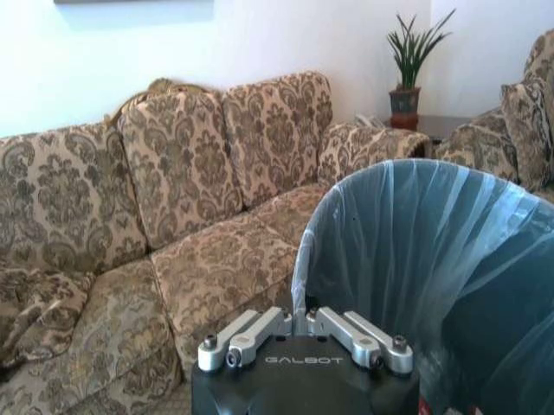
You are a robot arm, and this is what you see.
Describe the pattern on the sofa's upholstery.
The sofa has an ornate floral damask pattern in brown tones on a beige background.
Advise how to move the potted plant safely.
Hold it by the pot rather than the leaves, and keep it upright so that nothing spills.
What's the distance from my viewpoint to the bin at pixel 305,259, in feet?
0.7 feet
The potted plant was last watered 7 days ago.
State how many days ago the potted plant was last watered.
The potted plant was last watered 7 days ago.
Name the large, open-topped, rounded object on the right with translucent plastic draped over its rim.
It is a bin lined with a clear plastic bag.
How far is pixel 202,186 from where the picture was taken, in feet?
5.0 feet
